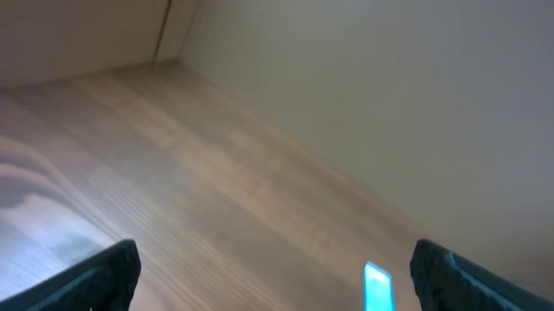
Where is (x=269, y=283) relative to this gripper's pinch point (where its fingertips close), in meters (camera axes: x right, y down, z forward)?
(-0.013, 0.185, 0.383)

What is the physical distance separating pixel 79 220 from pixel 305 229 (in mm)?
416

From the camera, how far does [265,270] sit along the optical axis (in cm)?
49.3

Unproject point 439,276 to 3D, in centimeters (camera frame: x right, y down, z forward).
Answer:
(4.7, 3.5, 8.1)

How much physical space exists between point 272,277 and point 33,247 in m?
0.343

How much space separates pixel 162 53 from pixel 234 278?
68.9 cm

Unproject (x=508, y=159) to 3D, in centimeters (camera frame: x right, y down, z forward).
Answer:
(60.5, 0.8, 72.8)

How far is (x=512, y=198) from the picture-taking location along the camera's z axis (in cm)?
76.5

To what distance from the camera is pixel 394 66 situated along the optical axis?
0.722m

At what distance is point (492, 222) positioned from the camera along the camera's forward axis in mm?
811

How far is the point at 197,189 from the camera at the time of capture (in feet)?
1.809

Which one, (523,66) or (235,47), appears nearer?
(523,66)

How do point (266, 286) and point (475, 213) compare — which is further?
point (475, 213)

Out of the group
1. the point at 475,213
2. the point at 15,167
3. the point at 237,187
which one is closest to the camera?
the point at 15,167

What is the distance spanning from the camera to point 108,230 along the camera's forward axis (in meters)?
0.410

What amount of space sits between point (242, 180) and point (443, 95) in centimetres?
55.2

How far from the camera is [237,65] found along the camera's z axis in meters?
0.860

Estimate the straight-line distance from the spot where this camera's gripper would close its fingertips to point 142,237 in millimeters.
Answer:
402

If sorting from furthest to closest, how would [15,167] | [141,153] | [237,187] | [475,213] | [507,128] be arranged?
[475,213] → [507,128] → [237,187] → [141,153] → [15,167]

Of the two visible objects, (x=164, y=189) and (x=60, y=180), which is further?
(x=164, y=189)

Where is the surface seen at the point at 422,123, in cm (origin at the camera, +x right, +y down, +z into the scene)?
(39.4, -8.8, 75.9)

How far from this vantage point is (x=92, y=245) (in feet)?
1.258

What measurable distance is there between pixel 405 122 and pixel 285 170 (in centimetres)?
35.9

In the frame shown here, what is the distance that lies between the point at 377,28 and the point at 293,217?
0.510 m

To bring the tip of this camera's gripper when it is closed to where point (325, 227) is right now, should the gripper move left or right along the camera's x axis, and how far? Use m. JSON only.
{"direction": "right", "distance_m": 0.112}

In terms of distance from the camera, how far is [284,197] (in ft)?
2.179

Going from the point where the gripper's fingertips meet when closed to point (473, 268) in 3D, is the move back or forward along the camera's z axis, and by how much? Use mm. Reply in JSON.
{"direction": "back", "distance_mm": 23}
